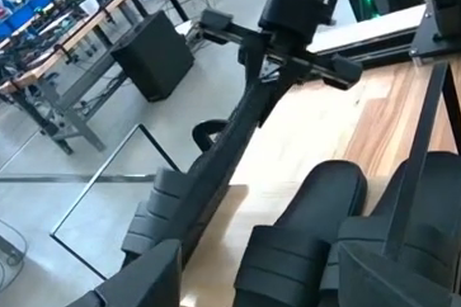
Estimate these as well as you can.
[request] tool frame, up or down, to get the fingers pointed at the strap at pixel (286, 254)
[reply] Down.
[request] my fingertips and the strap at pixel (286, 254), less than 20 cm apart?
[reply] Nope.
